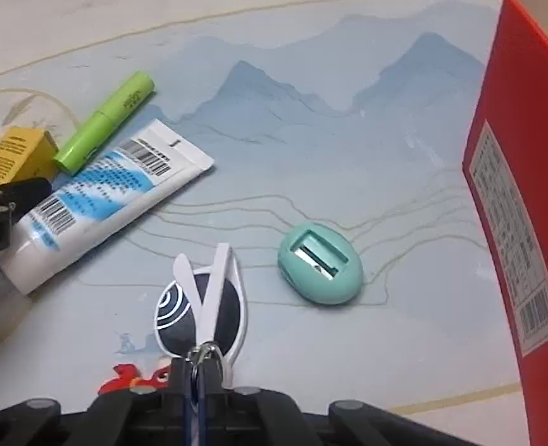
Operator: Depth estimate for the spot at (123, 203), please. Answer in cm. Reply in plain English.
Robot: It's roughly 22.6 cm from the lens.
Operator: From the camera's point of view, which is nearer: the spot at (456, 396) or the spot at (45, 182)? Reply in plain English.
Robot: the spot at (456, 396)
Operator: Which is farther away in this picture, the spot at (439, 174) or the spot at (39, 39)? Reply in plain English.
Robot: The spot at (39, 39) is deeper.
Operator: Tell me the distance from the camera to the spot at (407, 73). Answer in cm. Reply in plain English.
Robot: Estimated at 28.2 cm.
Operator: Find the distance between the spot at (403, 47) and the spot at (439, 174). Answer in cm. Reply in plain English.
Robot: Around 10.8 cm, point to point.
